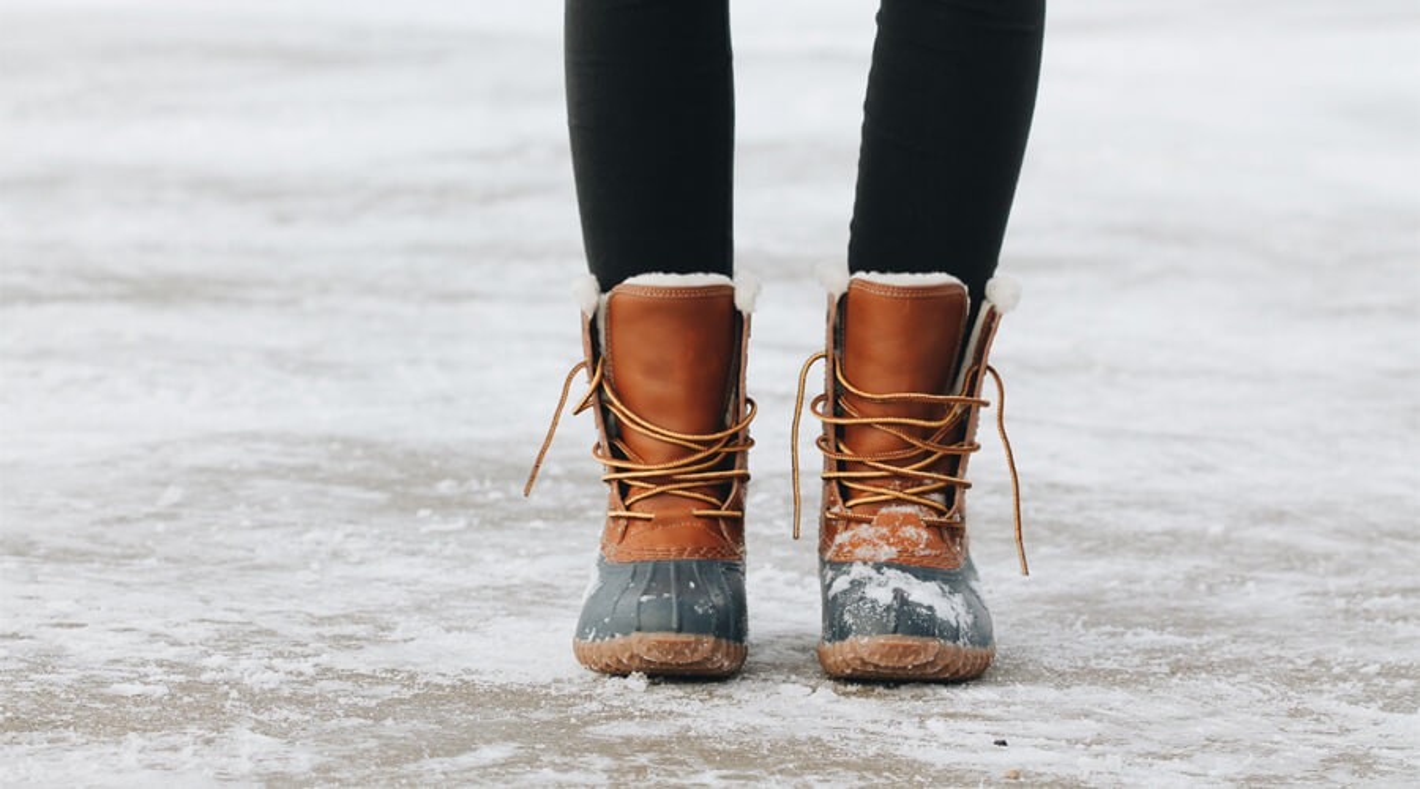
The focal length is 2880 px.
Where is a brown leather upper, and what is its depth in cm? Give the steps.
Location: (898, 366)
Edges: (885, 559), (911, 287)
Span in the image = √((911 − 885)² + (559 − 287)²) = 273 px
True span ≈ 16.8 cm
Distance from the camera = focal length × true span / span in the image = 2880 × 16.8 / 273 = 177.2 cm
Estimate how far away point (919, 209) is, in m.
1.775
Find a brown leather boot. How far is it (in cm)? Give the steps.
Location: (903, 477)
Edges: (896, 679), (906, 275)
Span in the image = √((906 − 896)² + (679 − 275)²) = 404 px
True span ≈ 25.0 cm
Distance from the camera = focal length × true span / span in the image = 2880 × 25.0 / 404 = 178.2 cm
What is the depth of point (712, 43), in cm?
176.9
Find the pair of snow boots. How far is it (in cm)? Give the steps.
Location: (863, 472)
Edges: (532, 482), (1015, 477)
Span in the image = √((1015 − 532)² + (482 − 477)²) = 483 px
True span ≈ 29.8 cm
Distance from the camera = focal length × true span / span in the image = 2880 × 29.8 / 483 = 177.7 cm
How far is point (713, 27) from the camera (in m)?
1.766
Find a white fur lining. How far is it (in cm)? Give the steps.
Location: (666, 280)
Edges: (573, 291), (759, 284)
Span in the image = √((759 − 573)² + (291 − 284)²) = 186 px
True span ≈ 11.6 cm
Distance from the camera = focal length × true span / span in the image = 2880 × 11.6 / 186 = 179.6 cm
